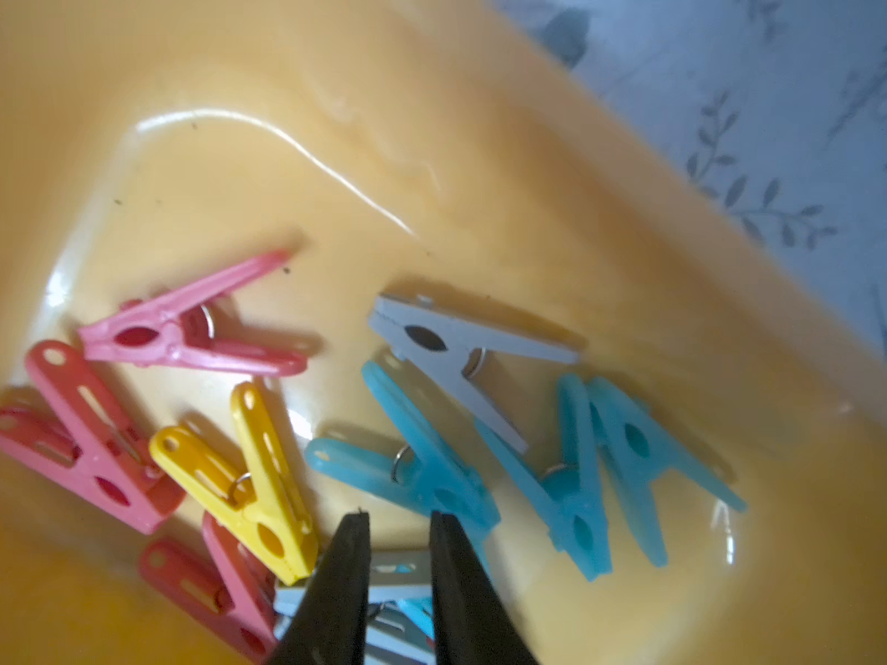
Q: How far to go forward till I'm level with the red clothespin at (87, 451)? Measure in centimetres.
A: About 1.2 cm.
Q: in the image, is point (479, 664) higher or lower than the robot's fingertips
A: Point (479, 664) is lower in the image.
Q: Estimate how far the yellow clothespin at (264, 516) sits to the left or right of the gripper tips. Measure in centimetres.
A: That's 3.8 cm left.
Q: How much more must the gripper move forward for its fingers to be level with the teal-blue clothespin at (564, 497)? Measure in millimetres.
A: Something like 11 mm.
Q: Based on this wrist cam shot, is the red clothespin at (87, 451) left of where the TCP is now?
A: Yes.
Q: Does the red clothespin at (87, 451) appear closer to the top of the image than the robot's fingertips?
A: Yes.
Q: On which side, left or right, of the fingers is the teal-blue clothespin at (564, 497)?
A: Looks like right.
